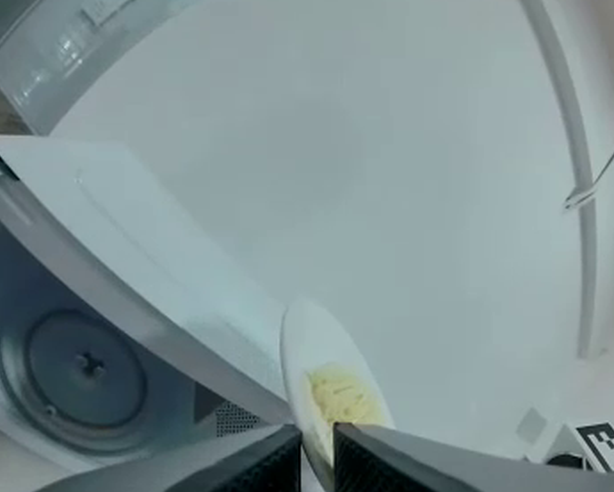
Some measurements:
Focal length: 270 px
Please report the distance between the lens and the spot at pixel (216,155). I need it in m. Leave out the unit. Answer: 0.510
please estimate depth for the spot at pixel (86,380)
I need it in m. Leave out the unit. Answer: 0.253
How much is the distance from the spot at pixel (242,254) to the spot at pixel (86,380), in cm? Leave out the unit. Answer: 36.8
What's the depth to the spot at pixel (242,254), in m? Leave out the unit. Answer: 0.563
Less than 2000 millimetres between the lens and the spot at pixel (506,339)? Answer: yep
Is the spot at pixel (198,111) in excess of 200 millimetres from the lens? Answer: yep
